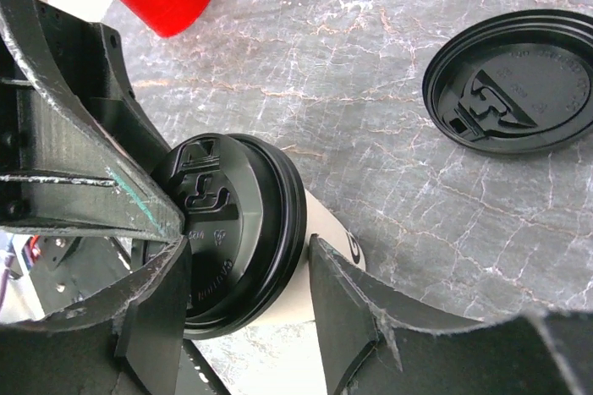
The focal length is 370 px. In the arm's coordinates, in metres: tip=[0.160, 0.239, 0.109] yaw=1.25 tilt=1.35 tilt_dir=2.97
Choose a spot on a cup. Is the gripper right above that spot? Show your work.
Cup: pixel (227, 177)
Going straight down, the gripper lands at: (250, 245)
Error right in the picture: about -0.001 m
Error up in the picture: about 0.026 m
Picture right, in the arm's axes = (cos(yaw), sin(yaw)) = (cos(1.25), sin(1.25)) = (0.315, 0.949)
Picture up, in the arm's axes = (-sin(yaw), cos(yaw)) = (-0.949, 0.315)
Move = error right * picture right + error up * picture up = -0.001 * (0.315, 0.949) + 0.026 * (-0.949, 0.315) = (-0.025, 0.007) m
New position = tip + move = (0.160, 0.239) + (-0.025, 0.007) = (0.135, 0.246) m
Distance to move = sqrt((-0.025)^2 + 0.007^2) = 0.026 m
Lined up (within 0.02 m)? 0.026 >= 0.02, so no
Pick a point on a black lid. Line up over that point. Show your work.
Black lid: pixel (518, 86)
Going straight down, the gripper lands at: (250, 245)
Error right in the picture: about 0.118 m
Error up in the picture: about 0.100 m
Picture right, in the arm's axes = (cos(yaw), sin(yaw)) = (cos(1.25), sin(1.25)) = (0.315, 0.949)
Picture up, in the arm's axes = (-sin(yaw), cos(yaw)) = (-0.949, 0.315)
Move = error right * picture right + error up * picture up = 0.118 * (0.315, 0.949) + 0.100 * (-0.949, 0.315) = (-0.058, 0.143) m
New position = tip + move = (0.160, 0.239) + (-0.058, 0.143) = (0.102, 0.382) m
Distance to move = sqrt((-0.058)^2 + 0.143^2) = 0.154 m
Lined up already (within 0.02 m)? 0.154 >= 0.02, so no
